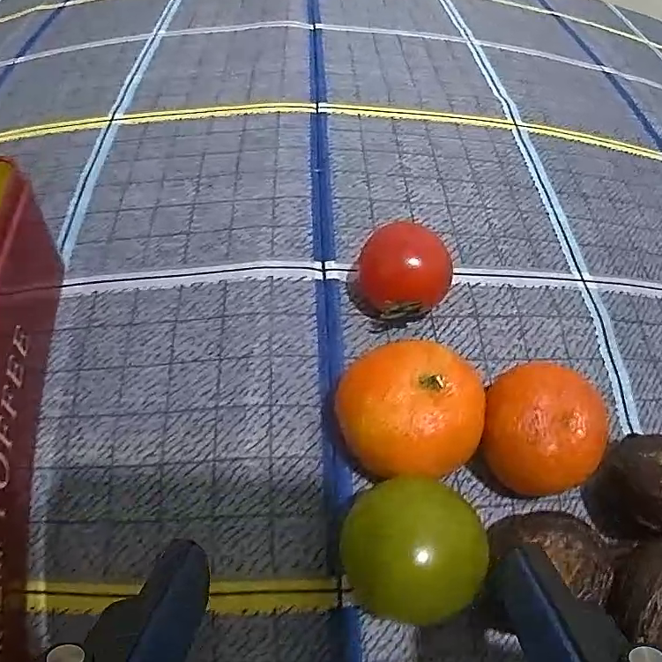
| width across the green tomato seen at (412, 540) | 0.033 m |
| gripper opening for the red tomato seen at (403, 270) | 0.032 m |
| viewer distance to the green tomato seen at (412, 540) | 0.114 m |
